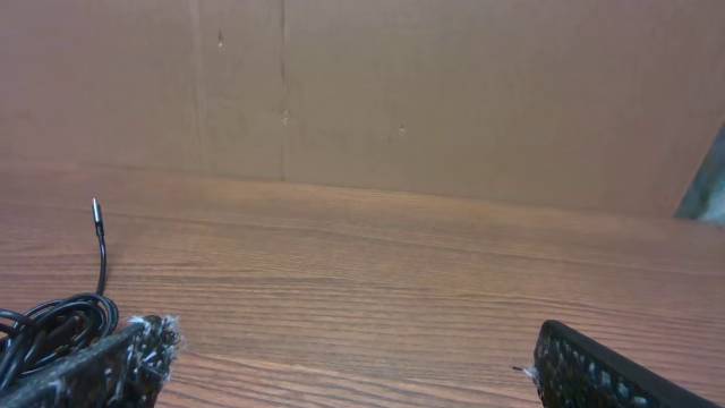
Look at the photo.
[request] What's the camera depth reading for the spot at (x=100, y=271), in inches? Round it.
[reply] 15 in
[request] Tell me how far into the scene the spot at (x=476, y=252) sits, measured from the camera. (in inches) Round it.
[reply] 19 in
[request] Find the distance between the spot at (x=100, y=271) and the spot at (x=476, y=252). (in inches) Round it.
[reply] 17 in
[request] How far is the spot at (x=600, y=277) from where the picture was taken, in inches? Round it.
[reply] 18 in
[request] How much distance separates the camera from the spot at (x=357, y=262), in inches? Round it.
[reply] 17 in
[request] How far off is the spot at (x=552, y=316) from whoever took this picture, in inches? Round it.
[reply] 15 in
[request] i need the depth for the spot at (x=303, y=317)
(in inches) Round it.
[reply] 14 in
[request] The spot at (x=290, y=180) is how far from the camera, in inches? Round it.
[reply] 26 in
